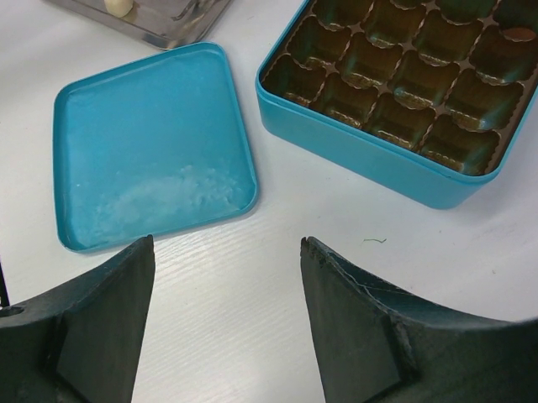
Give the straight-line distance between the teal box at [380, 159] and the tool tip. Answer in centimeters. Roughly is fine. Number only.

17

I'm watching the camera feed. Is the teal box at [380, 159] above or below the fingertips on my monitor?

above

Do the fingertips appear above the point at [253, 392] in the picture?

yes

